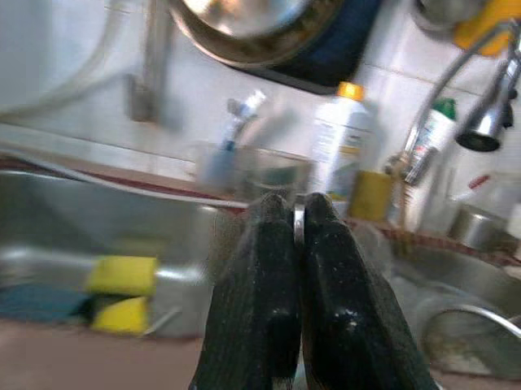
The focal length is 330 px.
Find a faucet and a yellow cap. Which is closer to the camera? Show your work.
Faucet: at (480, 132), depth ≈ 38.7 cm
Yellow cap: at (348, 89), depth ≈ 52.1 cm
Compare the depths: 38.7 < 52.1
Closer to the camera: faucet
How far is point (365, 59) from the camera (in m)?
0.58
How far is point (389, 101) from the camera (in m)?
0.60
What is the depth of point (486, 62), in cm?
59.9
